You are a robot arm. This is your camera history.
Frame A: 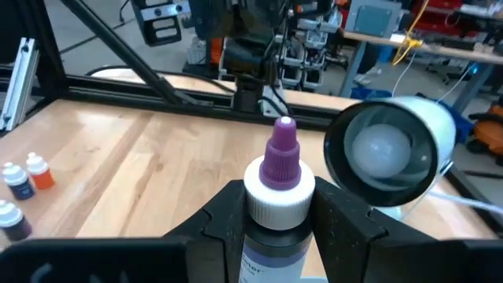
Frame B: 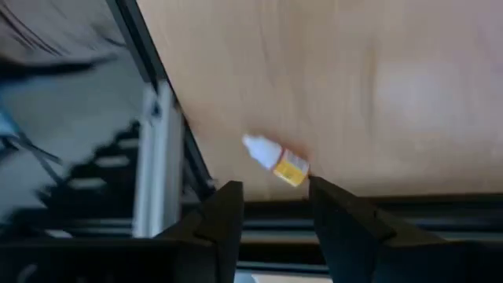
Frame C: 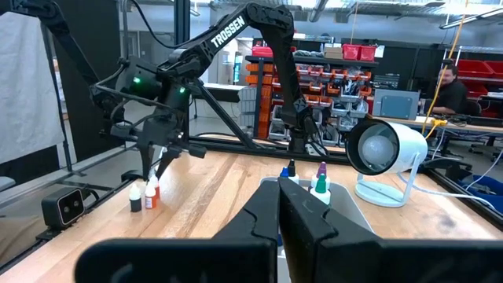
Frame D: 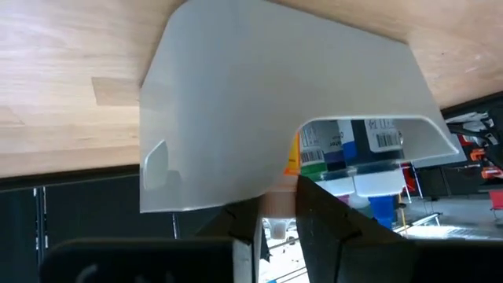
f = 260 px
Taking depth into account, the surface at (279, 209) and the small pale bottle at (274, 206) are 0.2 centimetres apart.
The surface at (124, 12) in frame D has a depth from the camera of 10.8 centimetres.
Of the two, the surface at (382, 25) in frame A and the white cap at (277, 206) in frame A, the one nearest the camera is the white cap at (277, 206) in frame A.
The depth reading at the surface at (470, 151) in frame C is 356.2 centimetres.
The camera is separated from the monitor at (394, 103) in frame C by 215.1 centimetres.
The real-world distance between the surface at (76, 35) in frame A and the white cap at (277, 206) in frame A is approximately 380.8 centimetres.
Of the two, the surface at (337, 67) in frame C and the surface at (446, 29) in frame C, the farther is the surface at (446, 29) in frame C.
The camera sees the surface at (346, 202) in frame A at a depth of 7.8 centimetres.
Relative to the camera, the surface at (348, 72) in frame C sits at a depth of 220.6 centimetres.
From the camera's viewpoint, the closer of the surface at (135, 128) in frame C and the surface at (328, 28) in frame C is the surface at (135, 128) in frame C.
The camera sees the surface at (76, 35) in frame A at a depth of 299.5 centimetres.
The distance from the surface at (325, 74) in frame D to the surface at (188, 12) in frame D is 6.0 centimetres.
